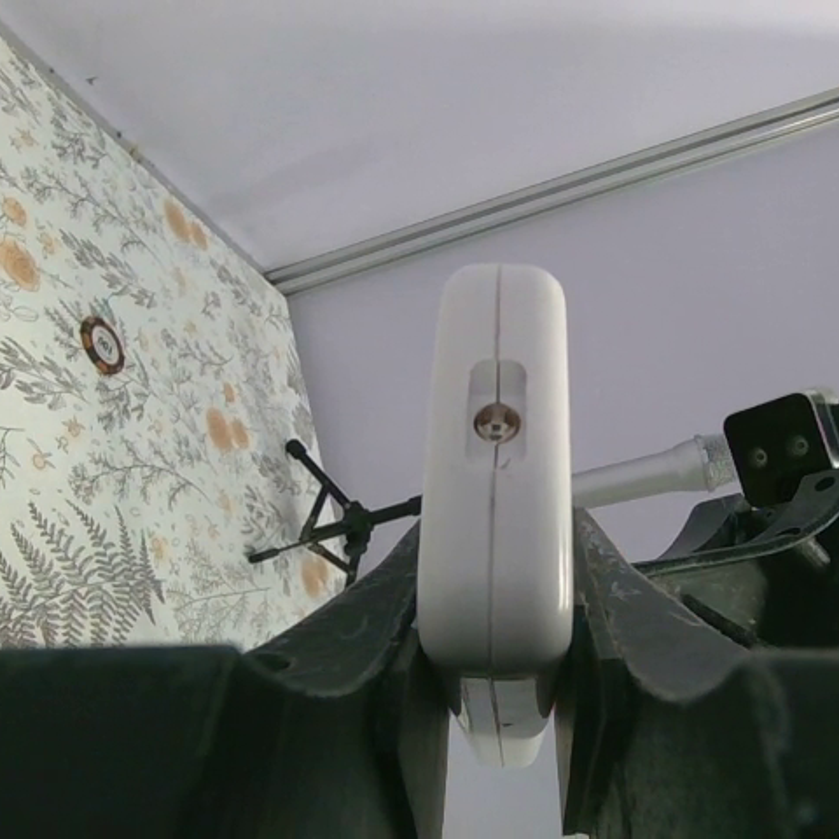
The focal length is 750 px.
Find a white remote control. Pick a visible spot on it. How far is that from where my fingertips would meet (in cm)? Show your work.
Where the fingertips would meet: at (511, 522), depth ≈ 14.9 cm
White remote control: at (495, 488), depth ≈ 8.8 cm
Forward = object depth - fingertip depth = 8.8 - 14.9 = -6.1 cm
Right of the fingertips ≈ -0.1 cm
Down from the fingertips ≈ -1.2 cm
Straight-line distance = sqrt(forward^2 + right^2 + down^2) = sqrt((-6.1)^2 + (-0.1)^2 + (-1.2)^2) = 6.2 cm
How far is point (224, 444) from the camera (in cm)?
63.6
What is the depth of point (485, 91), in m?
0.738
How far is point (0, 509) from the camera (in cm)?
36.8
